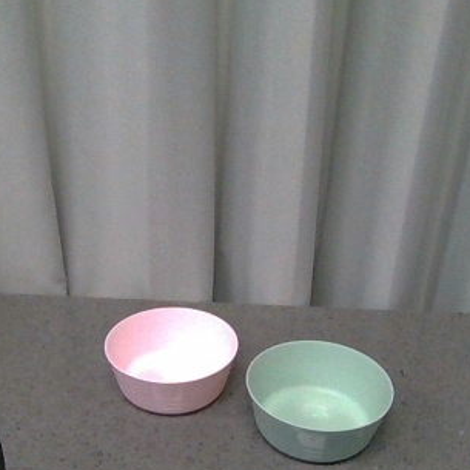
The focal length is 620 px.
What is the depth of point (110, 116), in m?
0.608
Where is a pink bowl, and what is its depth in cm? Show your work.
Location: (170, 355)
Edges: (108, 360), (231, 360)
Apparent size = 231 - 108 = 123 px
True size: about 11.2 cm
Distance = focal length * true size / apparent size = 620 * 11.2 / 123 = 56.5 cm
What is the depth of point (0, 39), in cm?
56.5
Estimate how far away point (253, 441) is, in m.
0.506
